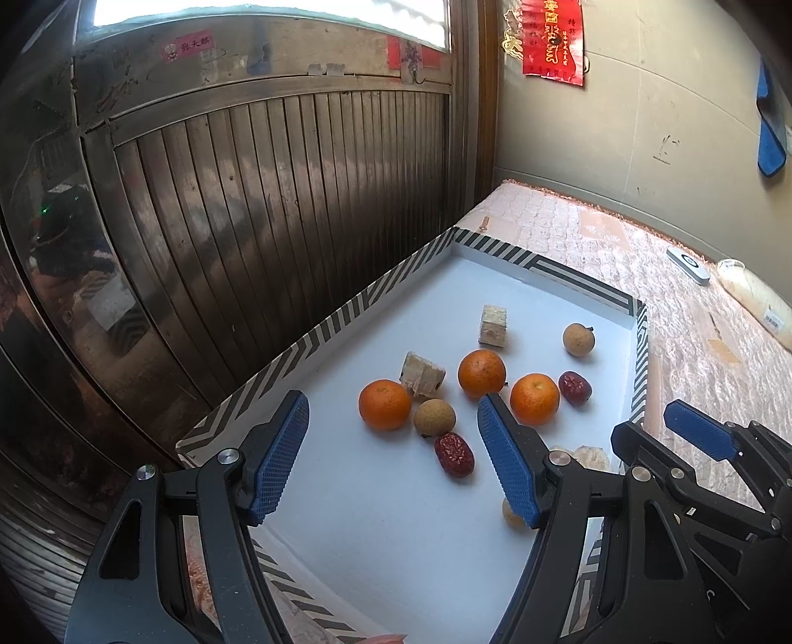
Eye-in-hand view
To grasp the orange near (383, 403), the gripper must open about 3.1 centimeters.
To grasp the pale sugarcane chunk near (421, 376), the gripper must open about 2.7 centimeters.
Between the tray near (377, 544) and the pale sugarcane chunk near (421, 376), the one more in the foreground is the tray.
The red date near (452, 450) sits 15.8 centimeters from the camera.
